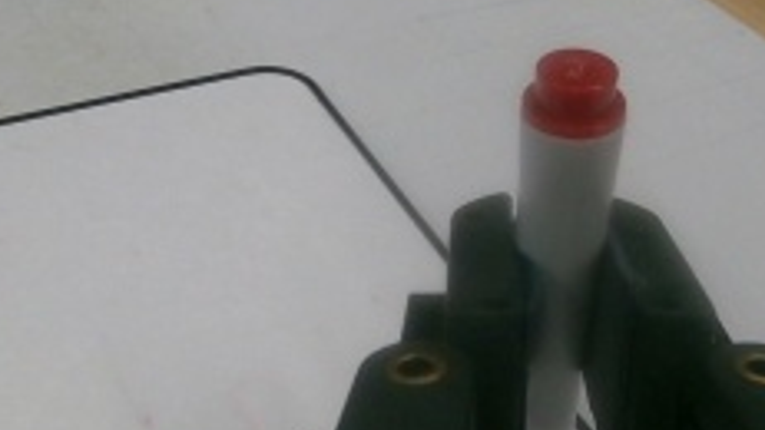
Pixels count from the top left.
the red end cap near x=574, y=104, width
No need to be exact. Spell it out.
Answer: eleven millimetres
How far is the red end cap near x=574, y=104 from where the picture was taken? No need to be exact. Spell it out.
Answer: eighty millimetres
